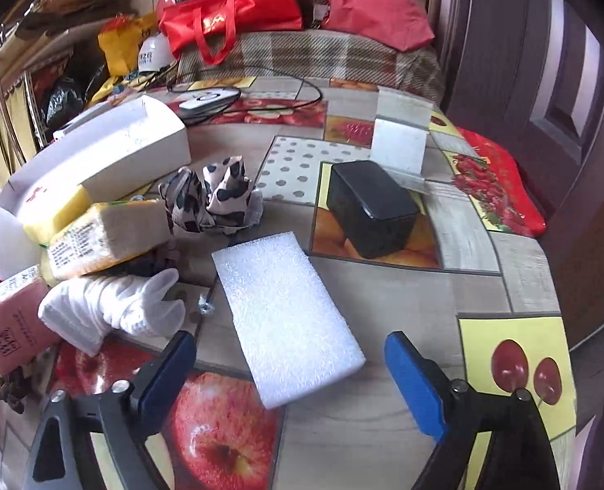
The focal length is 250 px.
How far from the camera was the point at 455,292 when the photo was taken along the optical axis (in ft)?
0.49

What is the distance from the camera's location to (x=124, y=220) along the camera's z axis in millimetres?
94

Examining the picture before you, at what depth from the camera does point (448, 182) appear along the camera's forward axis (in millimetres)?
236

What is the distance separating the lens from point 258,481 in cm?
7.7

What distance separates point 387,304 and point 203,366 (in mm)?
111

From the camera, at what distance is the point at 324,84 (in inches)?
17.11

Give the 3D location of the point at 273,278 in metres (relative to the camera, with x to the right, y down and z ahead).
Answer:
(-0.015, 0.017, 0.129)

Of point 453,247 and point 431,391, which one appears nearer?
point 431,391

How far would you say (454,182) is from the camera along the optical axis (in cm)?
23.6

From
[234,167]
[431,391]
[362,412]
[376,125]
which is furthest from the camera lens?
[376,125]

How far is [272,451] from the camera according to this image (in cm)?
8.8

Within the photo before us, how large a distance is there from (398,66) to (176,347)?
66.1cm

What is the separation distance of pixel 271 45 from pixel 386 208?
0.62m

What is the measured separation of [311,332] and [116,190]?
0.23 meters

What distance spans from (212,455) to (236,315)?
73mm

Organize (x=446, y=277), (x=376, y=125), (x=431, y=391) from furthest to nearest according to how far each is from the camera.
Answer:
1. (x=376, y=125)
2. (x=446, y=277)
3. (x=431, y=391)

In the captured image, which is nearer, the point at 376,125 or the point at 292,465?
the point at 292,465

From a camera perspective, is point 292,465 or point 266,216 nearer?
point 292,465

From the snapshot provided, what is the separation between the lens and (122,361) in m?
0.11

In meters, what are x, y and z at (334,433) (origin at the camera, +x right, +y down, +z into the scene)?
(0.017, 0.088, 0.095)

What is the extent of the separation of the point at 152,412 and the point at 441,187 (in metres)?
0.28

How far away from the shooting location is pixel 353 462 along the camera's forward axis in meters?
0.08

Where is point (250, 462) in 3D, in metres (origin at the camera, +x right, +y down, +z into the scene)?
(-0.023, 0.099, 0.083)
